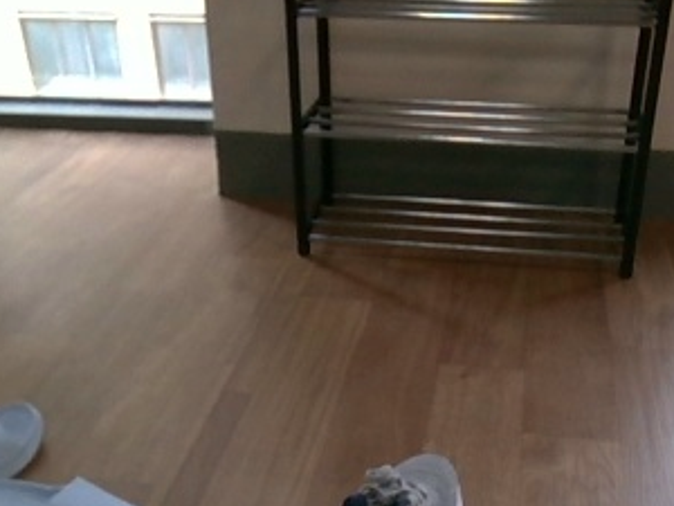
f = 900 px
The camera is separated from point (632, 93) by 145.4 cm.
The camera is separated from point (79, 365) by 112.0 cm.
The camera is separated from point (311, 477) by 90.2 cm.
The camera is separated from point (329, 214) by 153.0 cm.
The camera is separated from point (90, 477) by 91.2 cm.
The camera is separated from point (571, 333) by 115.1 cm.
